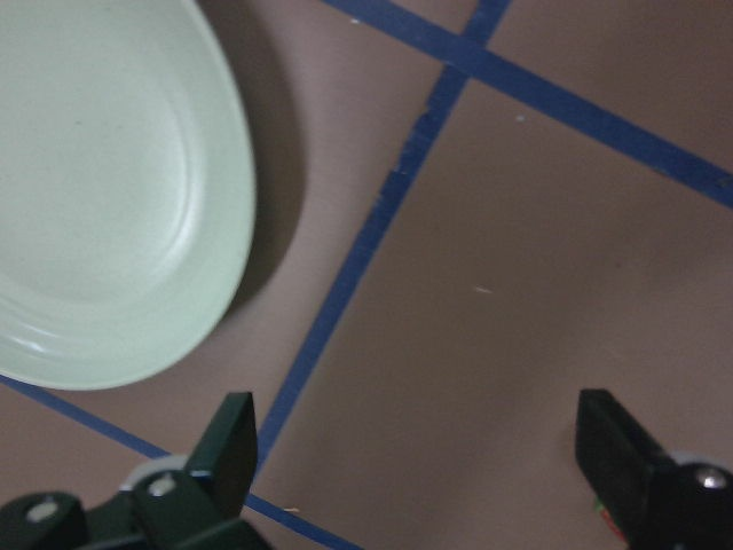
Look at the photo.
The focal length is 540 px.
Where does the mint-green plate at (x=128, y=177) sit relative to the end effector, in its frame, along all three axes? No need to be exact. Tell me briefly.
Answer:
Travel 11cm left, 6cm up and 6cm forward.
